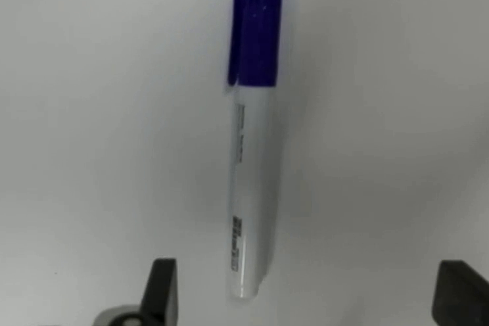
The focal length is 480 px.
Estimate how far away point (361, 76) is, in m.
0.20
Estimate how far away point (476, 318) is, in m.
0.14
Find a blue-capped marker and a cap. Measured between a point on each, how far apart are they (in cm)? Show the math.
Blue-capped marker: at (252, 96), depth ≈ 19.1 cm
Cap: at (246, 63), depth ≈ 18.8 cm
Gap across the image ≈ 1.2 cm
Depth gap = 19.1 - 18.8 = 0.3 cm
Total distance = √(gap across the image² + depth gap²) = √(1.2² + 0.3²) = 1.2 cm
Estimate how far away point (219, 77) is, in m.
0.20
